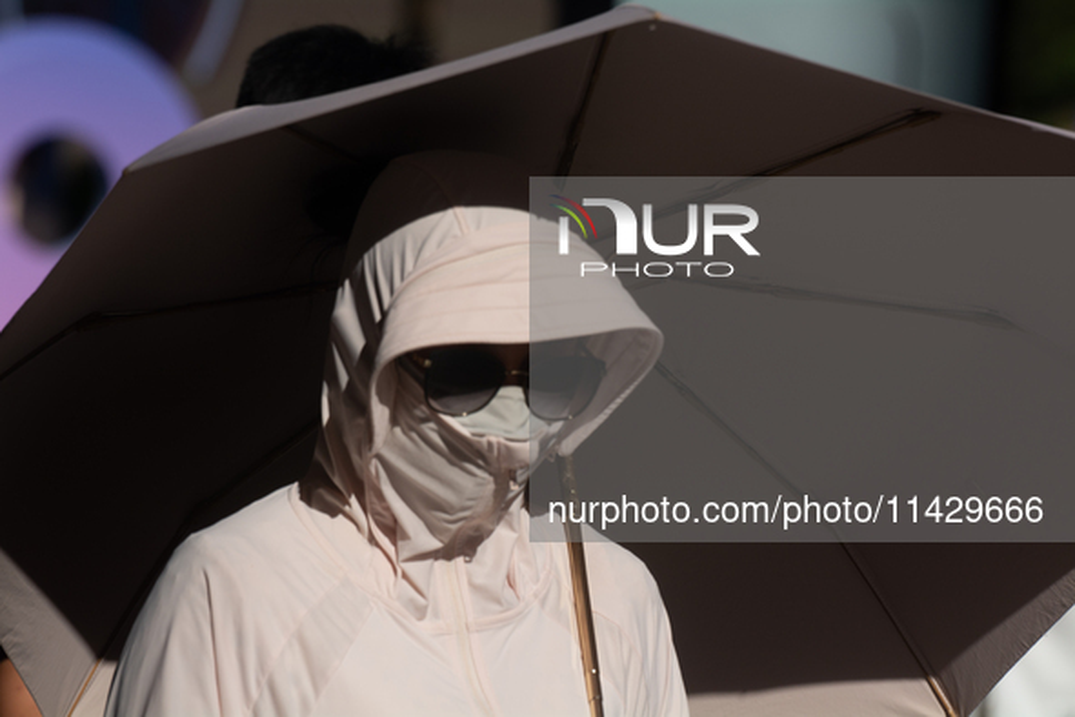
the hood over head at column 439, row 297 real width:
212 millimeters
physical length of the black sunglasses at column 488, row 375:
137 millimeters
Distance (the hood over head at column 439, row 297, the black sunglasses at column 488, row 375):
78 millimeters
